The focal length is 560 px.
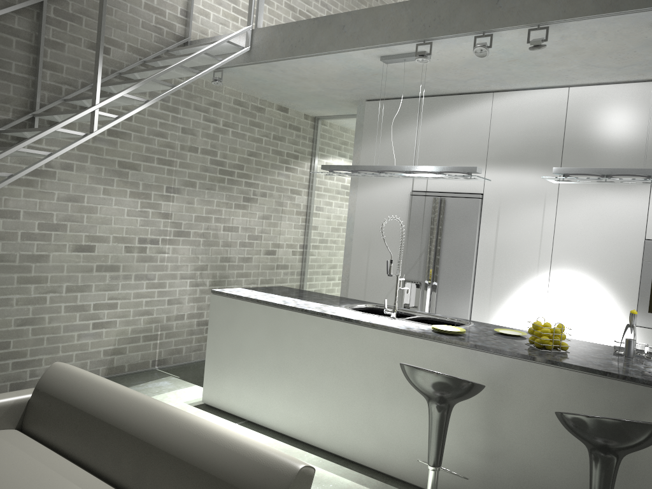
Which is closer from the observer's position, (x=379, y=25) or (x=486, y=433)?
(x=486, y=433)

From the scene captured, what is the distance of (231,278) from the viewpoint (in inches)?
253

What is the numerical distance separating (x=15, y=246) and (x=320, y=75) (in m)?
3.02

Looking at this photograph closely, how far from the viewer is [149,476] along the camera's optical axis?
2385 millimetres

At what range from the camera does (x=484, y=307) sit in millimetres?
5279

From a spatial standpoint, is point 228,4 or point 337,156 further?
point 337,156

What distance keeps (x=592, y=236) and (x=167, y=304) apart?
404 cm

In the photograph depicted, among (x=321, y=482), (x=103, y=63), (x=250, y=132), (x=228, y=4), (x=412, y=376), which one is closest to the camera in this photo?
(x=412, y=376)

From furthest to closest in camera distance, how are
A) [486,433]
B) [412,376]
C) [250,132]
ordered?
[250,132], [486,433], [412,376]

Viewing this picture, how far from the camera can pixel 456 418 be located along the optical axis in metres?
3.41

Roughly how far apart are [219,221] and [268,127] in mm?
1321

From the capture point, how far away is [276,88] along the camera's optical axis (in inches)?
237

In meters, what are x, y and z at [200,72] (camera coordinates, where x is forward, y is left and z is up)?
(4.69, 1.05, 1.43)

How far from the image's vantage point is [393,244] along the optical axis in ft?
19.3

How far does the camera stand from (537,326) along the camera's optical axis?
11.2 feet

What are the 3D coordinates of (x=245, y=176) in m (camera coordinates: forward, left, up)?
(6.46, 0.92, 0.78)

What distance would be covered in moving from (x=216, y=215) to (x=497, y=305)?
307 cm

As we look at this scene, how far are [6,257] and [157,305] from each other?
5.09 ft

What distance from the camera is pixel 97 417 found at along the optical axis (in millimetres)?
2695

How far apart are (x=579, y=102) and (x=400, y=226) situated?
2.01 meters

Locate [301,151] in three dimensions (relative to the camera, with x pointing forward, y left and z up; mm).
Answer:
(7213, 313, 1183)

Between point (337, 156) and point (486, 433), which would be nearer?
point (486, 433)

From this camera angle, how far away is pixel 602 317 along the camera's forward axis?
468 cm
